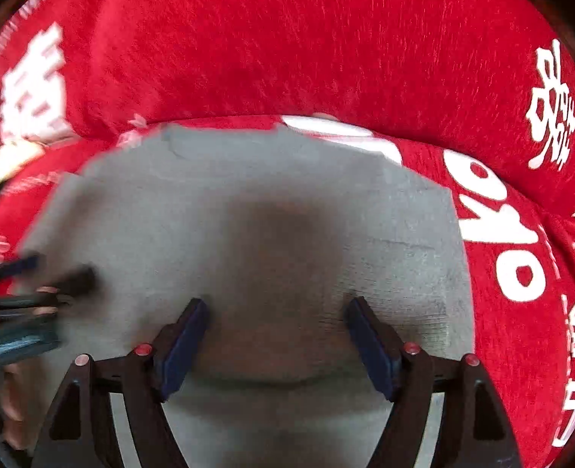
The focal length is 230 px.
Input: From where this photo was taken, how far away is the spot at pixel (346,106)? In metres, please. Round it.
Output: 0.21 m
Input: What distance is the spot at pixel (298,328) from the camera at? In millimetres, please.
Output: 119 mm
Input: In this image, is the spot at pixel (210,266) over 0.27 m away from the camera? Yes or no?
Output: no
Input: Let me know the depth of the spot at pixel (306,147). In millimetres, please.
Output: 195 mm
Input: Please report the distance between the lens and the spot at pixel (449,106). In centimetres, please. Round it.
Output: 17 cm
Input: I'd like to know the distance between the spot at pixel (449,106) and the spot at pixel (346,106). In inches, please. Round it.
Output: 4 in
